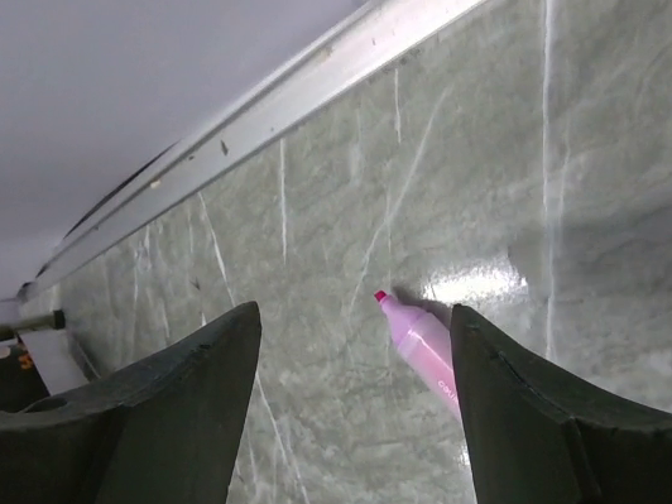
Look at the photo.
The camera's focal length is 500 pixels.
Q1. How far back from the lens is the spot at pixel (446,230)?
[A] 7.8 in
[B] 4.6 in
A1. A

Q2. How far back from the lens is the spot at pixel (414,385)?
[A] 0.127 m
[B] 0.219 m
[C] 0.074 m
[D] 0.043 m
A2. B

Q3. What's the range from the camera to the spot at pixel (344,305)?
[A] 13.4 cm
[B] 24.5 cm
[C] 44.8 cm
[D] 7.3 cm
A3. B

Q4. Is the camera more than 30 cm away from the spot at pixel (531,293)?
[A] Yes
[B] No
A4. B

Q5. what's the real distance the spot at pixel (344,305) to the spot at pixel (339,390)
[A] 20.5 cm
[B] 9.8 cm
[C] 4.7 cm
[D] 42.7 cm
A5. C

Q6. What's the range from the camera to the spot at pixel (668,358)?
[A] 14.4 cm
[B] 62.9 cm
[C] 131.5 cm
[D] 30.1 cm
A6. A

